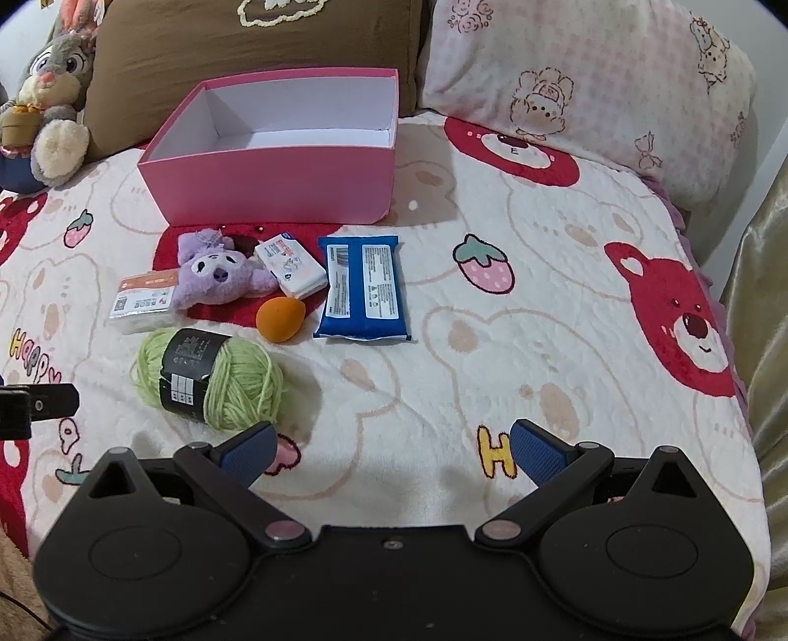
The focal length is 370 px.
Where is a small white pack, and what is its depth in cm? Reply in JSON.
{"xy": [291, 266], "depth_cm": 35.2}
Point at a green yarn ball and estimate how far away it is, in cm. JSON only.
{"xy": [214, 385], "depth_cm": 23.4}
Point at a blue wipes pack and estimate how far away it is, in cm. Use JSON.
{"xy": [364, 290], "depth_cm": 34.6}
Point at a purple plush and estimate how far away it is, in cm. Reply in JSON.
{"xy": [216, 273], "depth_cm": 32.0}
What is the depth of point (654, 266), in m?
0.406
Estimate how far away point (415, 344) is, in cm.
33.5
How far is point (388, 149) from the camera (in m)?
0.307
